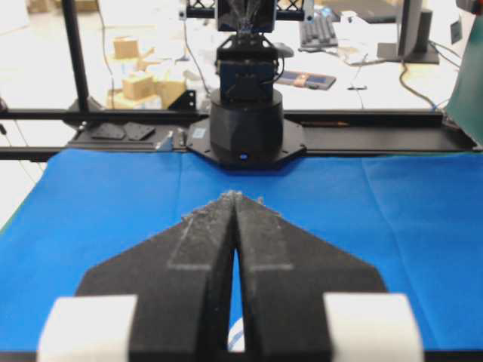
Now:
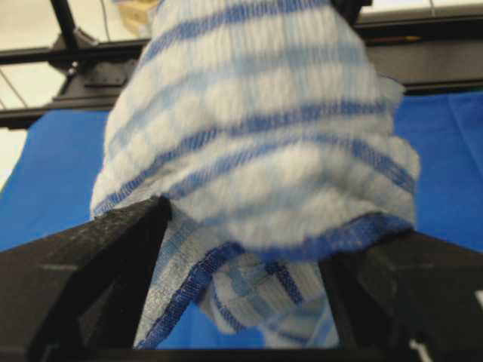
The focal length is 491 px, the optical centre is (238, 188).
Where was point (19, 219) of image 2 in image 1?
[40, 215]
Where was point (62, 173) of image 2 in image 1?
[74, 189]
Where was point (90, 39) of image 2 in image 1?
[99, 106]
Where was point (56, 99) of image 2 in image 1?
[71, 143]
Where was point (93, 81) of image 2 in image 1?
[98, 134]
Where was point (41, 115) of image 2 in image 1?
[59, 151]
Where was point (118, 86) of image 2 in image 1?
[118, 139]
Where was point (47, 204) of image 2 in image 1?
[62, 207]
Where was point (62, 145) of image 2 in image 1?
[74, 172]
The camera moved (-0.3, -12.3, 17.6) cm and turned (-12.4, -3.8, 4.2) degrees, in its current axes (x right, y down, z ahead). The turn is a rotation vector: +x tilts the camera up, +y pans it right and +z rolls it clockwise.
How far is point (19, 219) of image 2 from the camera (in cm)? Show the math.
Same point in image 1: (40, 215)
Lens distortion: small
With the camera's turn undone = (40, 215) rotated by (12.4, 3.8, -4.2) degrees = (74, 122)
Shift in y = 122 − 219 = -97 px
Pixels from centre = 122 − 188 = -66 px
Depth = (focal length × move down − pixels from centre × move ahead) / shift = (491 × (-12.3) − (-66) × 17.6) / (-97) = (-6039.3 − (-1161.6)) / (-97) = -4877.7 / (-97) = 50.3 cm
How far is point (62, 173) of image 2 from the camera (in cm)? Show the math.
Same point in image 1: (74, 189)
Lens distortion: small
With the camera's turn undone = (74, 189) rotated by (12.4, 3.8, -4.2) degrees = (103, 93)
Shift in y = 93 − 173 = -80 px
Pixels from centre = 93 − 188 = -95 px
Depth = (focal length × move down − pixels from centre × move ahead) / shift = (491 × (-12.3) − (-95) × 17.6) / (-80) = (-6039.3 − (-1672)) / (-80) = -4367.3 / (-80) = 54.6 cm
